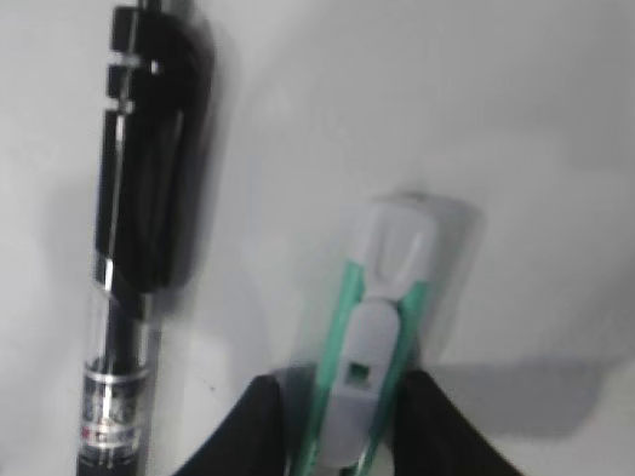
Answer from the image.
Would it be false to say the black pen at <133, 277> is to the left of the green utility knife at <358, 413> from the camera's view?
no

In a mirrored, selfie-style preview of this shot, which way from the black pen at <133, 277> is the green utility knife at <358, 413>: right or left?
left

